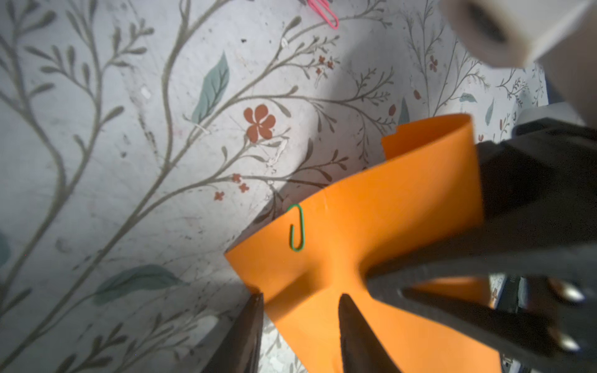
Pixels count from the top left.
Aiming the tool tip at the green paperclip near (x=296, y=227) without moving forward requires 0 cm to the left and 3 cm up.
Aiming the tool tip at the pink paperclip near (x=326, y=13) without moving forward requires 1 cm to the right and 11 cm up.
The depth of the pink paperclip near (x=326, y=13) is 11 cm.
